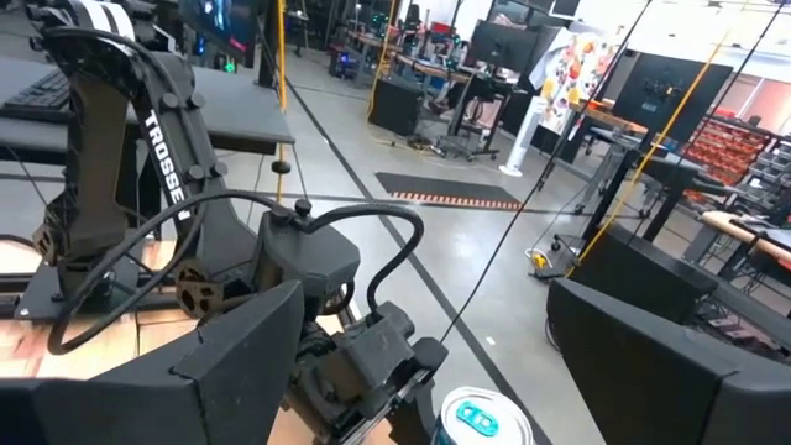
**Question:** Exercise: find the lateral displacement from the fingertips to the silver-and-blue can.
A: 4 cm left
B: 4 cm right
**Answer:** B: 4 cm right

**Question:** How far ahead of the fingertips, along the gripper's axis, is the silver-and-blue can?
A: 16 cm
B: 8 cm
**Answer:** B: 8 cm

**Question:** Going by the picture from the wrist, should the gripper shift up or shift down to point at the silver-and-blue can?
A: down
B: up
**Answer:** A: down

